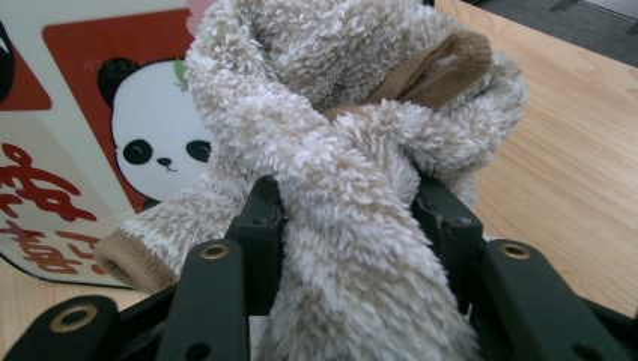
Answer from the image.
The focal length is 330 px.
Q1. Report the depth value at the spot at pixel 233,241. In mm, please.
A1. 72 mm

Q2. Report the depth value at the spot at pixel 617,80. In mm, please.
A2. 260 mm

Q3. Compute the depth of the spot at pixel 569,97 in camera coordinates. In mm, please.
A3. 261 mm

